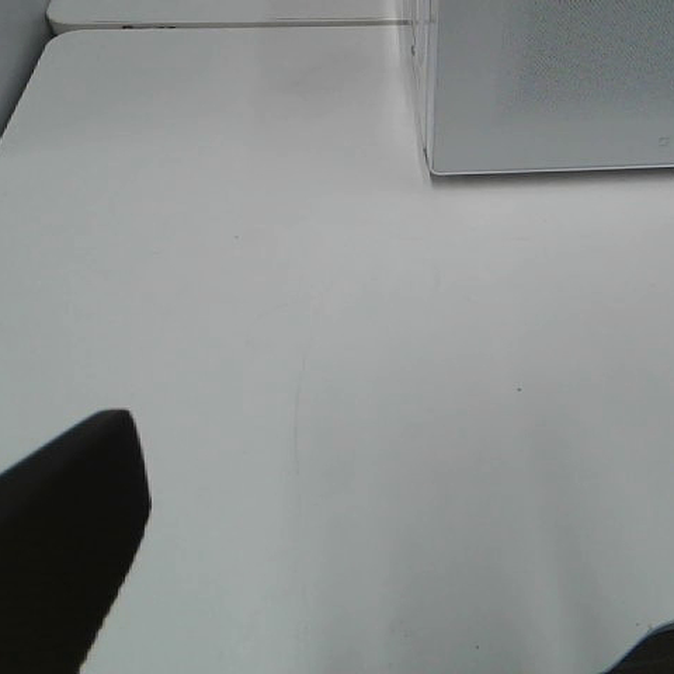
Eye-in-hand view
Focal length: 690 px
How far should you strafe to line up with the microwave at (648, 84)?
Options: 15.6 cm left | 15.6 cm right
15.6 cm right
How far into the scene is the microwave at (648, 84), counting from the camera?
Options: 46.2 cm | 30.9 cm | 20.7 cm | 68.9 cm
46.2 cm
